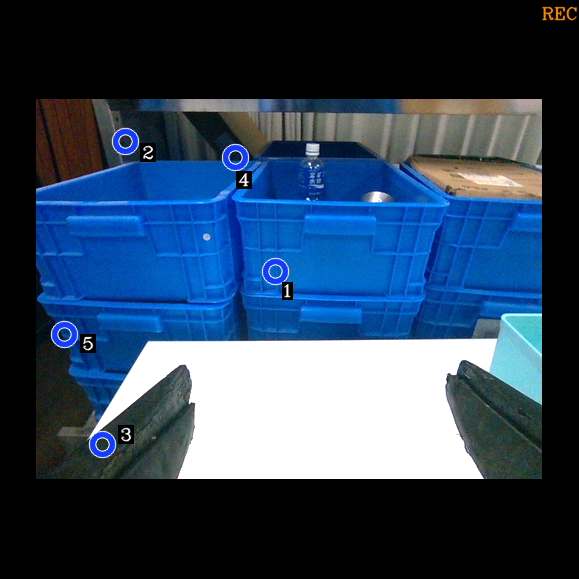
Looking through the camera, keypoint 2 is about 85.7 cm away.
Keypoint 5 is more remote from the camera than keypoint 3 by 48.9 cm.
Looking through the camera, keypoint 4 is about 122.2 cm away.
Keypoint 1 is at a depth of 51.5 cm.
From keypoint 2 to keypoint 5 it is 57.5 cm.
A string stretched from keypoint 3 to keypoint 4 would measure 130.2 cm.
